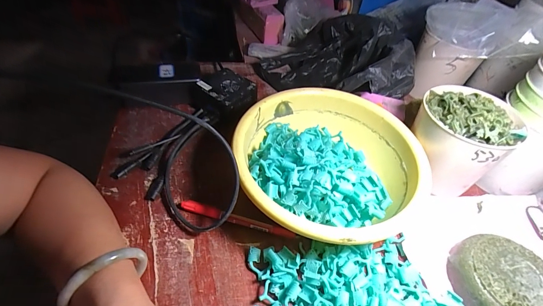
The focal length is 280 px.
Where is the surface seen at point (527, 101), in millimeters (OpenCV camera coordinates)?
(305, -61, 338)

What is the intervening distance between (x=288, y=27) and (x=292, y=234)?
1.679 ft

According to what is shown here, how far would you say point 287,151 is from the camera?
13.48 inches

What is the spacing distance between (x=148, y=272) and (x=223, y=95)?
0.262 m

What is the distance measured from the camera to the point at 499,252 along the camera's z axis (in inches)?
12.26

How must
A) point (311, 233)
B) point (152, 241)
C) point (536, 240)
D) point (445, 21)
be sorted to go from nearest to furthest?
point (311, 233) → point (152, 241) → point (536, 240) → point (445, 21)

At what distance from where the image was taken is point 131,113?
1.510 ft

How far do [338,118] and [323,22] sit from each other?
0.949 ft

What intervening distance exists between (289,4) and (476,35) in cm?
38.5

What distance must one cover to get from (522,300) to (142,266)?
370 mm

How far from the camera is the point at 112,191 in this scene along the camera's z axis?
35.9 centimetres

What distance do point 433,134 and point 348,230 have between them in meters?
0.171

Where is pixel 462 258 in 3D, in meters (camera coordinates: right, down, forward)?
(0.212, 0.117, 0.313)

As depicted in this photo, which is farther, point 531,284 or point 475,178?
point 475,178

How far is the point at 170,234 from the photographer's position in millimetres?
328

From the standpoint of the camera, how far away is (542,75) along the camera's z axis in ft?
1.079

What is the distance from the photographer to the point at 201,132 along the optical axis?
1.416 ft

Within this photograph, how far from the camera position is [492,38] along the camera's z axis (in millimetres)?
425

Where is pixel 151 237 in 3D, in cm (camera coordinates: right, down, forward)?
(-13.8, 9.7, 32.4)

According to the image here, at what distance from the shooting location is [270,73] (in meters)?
0.570

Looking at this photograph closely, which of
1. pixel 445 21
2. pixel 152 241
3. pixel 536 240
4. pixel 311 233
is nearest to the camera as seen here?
pixel 311 233

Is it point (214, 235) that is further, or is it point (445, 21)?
point (445, 21)

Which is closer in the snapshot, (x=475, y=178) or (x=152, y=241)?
(x=152, y=241)
